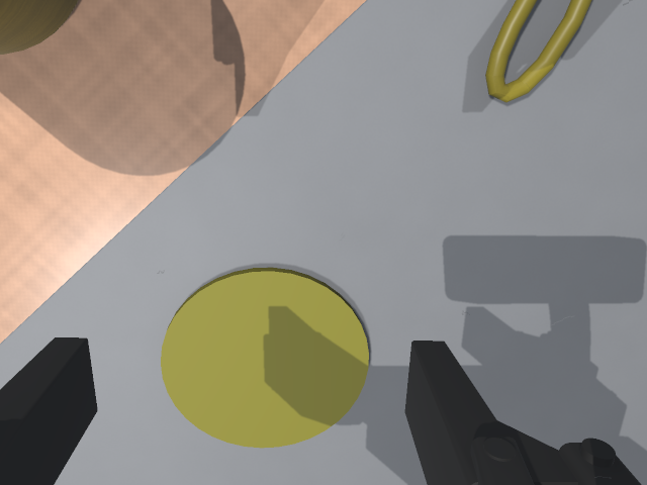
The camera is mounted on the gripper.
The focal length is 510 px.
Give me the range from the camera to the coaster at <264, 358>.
0.227m.

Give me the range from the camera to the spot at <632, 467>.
0.277m.

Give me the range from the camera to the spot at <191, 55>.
0.183m.

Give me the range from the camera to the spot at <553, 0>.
0.189m.

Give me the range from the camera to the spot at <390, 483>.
0.266m.

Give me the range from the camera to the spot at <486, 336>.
0.239m.

